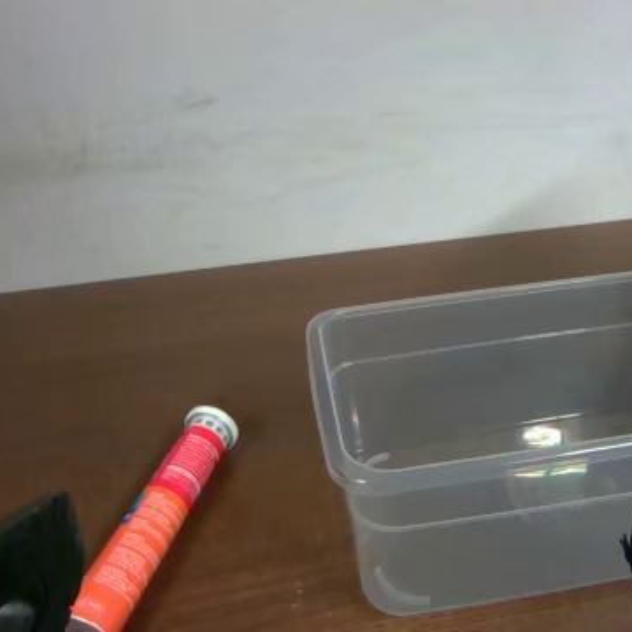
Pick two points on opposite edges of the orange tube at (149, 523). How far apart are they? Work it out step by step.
Actual size ≈ 2.5 cm
Edges: (130, 511), (172, 537)
Size in the image = √((172 - 130)² + (537 - 511)²) = 49 px
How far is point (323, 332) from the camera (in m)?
0.301
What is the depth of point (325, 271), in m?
0.604
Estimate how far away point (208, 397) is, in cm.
42.0
